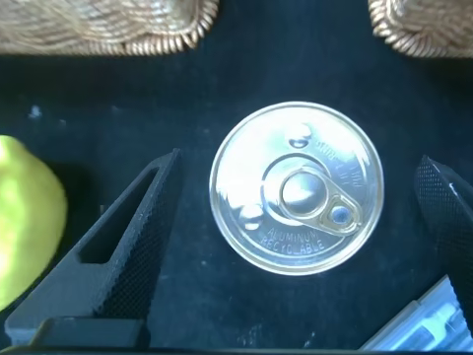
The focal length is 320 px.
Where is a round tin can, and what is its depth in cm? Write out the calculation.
Pixel: (298, 178)
Opposite edges: (210, 188), (382, 188)
Size in the image = 382 - 210 = 172 px
Real size ~ 6.5 cm
Depth = focal length * real size / size in the image = 320 * 6.5 / 172 = 12.1 cm
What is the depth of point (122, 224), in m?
0.092
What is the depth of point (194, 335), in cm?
16.5
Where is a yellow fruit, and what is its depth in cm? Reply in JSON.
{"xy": [13, 193], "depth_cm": 11.5}
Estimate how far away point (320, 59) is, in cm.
15.0
